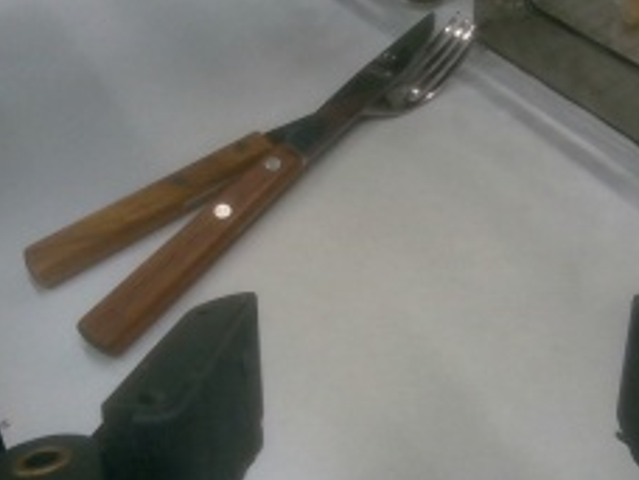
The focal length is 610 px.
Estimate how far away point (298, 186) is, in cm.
23.8
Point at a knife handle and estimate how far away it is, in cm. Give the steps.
Position in the image: (113, 228)
Edge pixels: (29, 271), (269, 149)
Span in pixels = √((269 − 29)² + (271 − 149)²) = 269 px
Actual span ≈ 9.6 cm
Distance from the camera = focal length × actual span / span in pixels = 610 × 9.6 / 269 = 21.8 cm
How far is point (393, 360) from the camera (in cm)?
19.1
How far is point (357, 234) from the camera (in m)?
0.222
